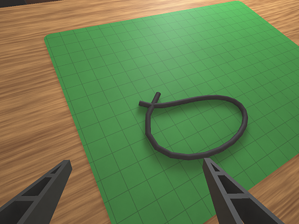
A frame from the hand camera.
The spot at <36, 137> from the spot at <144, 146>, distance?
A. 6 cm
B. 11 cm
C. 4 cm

B

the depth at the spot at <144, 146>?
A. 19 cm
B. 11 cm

A

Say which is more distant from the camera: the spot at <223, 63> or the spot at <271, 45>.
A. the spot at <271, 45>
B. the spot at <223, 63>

A

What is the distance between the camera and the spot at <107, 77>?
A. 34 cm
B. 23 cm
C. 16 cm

B

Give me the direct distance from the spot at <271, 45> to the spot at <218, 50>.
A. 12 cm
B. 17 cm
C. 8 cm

A

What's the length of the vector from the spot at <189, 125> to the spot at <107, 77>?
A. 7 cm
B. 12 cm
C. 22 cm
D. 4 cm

B

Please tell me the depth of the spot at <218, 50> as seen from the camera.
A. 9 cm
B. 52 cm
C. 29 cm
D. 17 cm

C

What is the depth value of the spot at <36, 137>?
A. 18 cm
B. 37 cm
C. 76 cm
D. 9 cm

A

